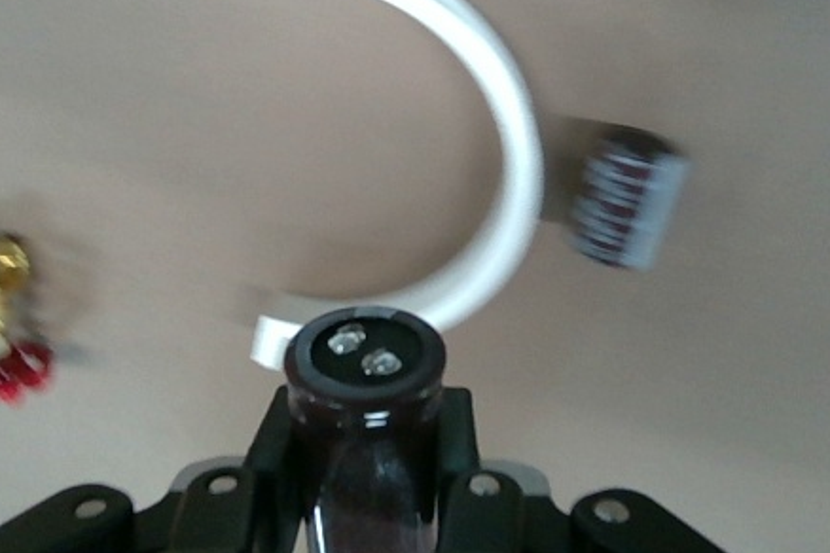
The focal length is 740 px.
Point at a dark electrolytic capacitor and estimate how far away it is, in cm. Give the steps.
Location: (631, 178)
Edge pixels: (600, 262), (648, 133)
Size in pixels = sqrt((648 - 600)**2 + (262 - 133)**2) = 138 px
Real size ~ 5.2 cm
Depth = focal length * real size / size in pixels = 740 * 5.2 / 138 = 27.9 cm
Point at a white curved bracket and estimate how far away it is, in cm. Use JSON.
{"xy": [484, 264], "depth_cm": 29.2}
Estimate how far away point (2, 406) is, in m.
0.383
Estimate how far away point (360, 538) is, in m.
0.138
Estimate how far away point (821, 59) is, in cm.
26.2
